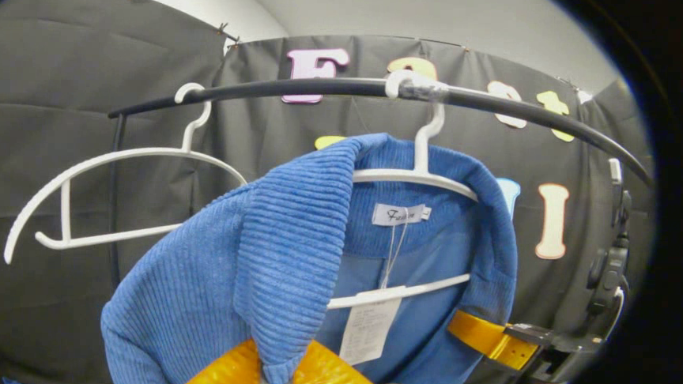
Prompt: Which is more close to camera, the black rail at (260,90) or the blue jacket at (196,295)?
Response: the blue jacket

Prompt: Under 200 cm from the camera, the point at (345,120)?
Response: yes

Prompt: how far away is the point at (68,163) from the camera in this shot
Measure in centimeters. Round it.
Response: about 45 cm

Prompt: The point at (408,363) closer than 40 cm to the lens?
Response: yes

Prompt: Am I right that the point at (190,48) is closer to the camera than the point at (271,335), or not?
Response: no

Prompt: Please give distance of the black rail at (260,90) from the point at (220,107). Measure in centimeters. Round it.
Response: about 104 cm

